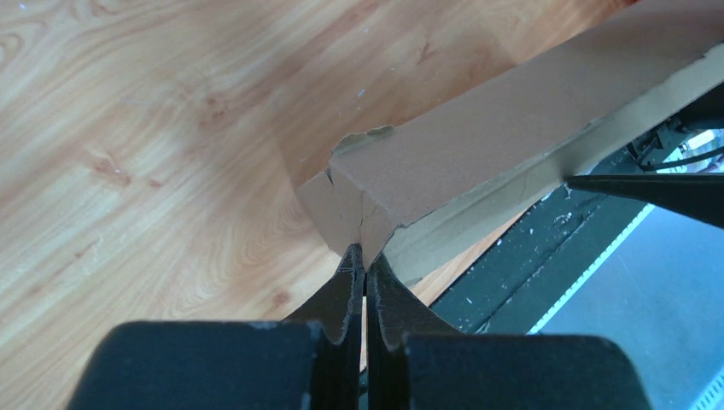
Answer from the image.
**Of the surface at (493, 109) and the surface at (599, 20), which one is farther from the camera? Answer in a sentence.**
Comparing how far the surface at (599, 20) and the surface at (493, 109) are from the camera, the farther is the surface at (599, 20).

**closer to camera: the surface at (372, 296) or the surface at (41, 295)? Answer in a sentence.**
The nearer to the camera, of the surface at (372, 296) and the surface at (41, 295), is the surface at (372, 296).

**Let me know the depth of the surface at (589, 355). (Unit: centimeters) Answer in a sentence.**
The surface at (589, 355) lies at roughly 3.2 centimeters from the camera.

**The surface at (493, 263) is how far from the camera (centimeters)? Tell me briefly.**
The camera depth at the surface at (493, 263) is 40.3 centimeters.

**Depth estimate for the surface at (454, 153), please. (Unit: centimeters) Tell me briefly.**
The surface at (454, 153) is at a depth of 13.4 centimeters.

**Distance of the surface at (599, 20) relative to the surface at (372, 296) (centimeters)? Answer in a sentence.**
Measured in 3D, the distance from the surface at (372, 296) to the surface at (599, 20) is 46.8 centimeters.

